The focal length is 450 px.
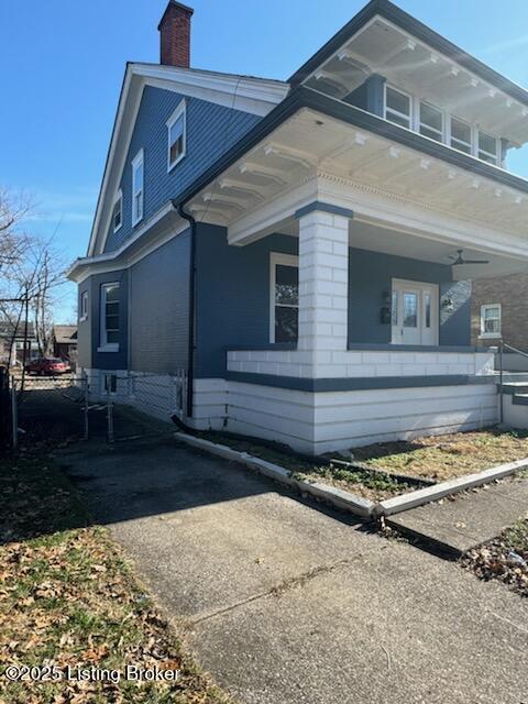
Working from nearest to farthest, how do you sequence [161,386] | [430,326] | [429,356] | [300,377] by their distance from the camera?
[300,377], [429,356], [161,386], [430,326]

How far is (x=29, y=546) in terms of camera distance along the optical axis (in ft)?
11.5

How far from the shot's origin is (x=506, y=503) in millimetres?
4379

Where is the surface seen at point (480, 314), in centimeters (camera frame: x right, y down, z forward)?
(879, -154, 1816)

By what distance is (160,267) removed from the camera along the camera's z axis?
10148 mm

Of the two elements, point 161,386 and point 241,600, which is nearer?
point 241,600

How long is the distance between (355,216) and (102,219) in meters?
12.3

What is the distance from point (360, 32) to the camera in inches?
269

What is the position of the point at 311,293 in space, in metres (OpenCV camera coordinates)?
(0.64, -0.79, 6.01)

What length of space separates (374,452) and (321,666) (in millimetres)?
4103

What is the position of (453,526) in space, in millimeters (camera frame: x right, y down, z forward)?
(1609, 1478, 3785)

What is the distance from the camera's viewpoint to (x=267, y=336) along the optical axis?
8875 millimetres

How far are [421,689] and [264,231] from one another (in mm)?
6566

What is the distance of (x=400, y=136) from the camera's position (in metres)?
5.53

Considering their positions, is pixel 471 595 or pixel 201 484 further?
pixel 201 484

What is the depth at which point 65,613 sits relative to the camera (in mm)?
2609

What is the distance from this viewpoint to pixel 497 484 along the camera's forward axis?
16.4 feet

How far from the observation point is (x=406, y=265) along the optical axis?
10.7m

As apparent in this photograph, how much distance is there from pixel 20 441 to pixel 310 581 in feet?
20.4

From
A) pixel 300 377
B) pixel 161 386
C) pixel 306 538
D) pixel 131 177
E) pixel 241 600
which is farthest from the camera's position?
pixel 131 177

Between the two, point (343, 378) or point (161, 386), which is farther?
point (161, 386)

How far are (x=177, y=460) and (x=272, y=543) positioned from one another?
297 cm

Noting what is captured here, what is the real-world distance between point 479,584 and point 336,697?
147 centimetres
